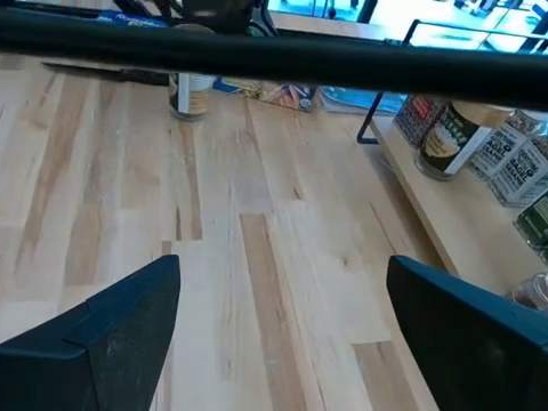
Does a rightward nudge carry the white-lidded spice jar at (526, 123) toward the centre or away from the centre of the image? away from the centre
Does a leftward nudge carry the white-lidded spice jar away from the centre or toward the centre of the image? toward the centre
